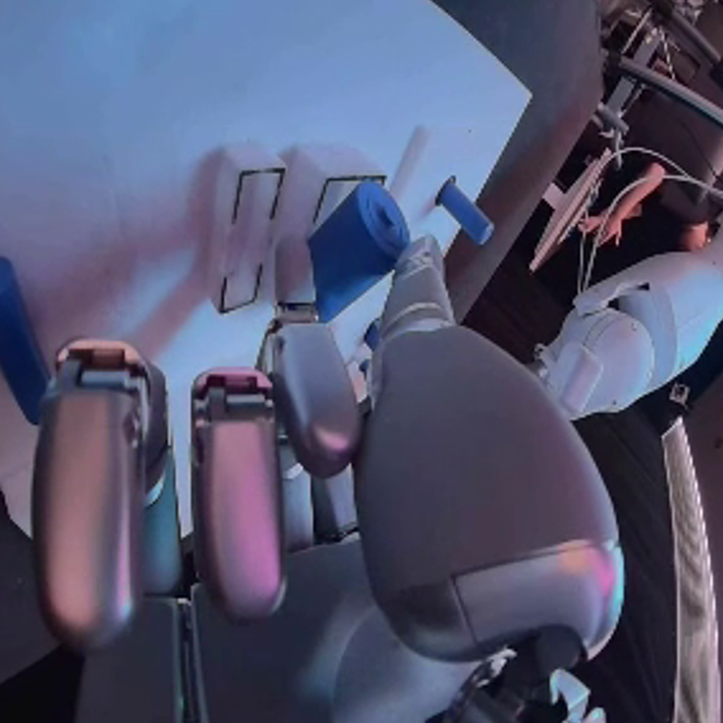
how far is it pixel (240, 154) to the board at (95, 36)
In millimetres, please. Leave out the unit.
56
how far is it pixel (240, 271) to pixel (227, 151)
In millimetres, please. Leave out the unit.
40
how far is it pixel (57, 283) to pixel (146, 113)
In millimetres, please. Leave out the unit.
53
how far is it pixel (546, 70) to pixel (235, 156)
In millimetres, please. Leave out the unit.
306
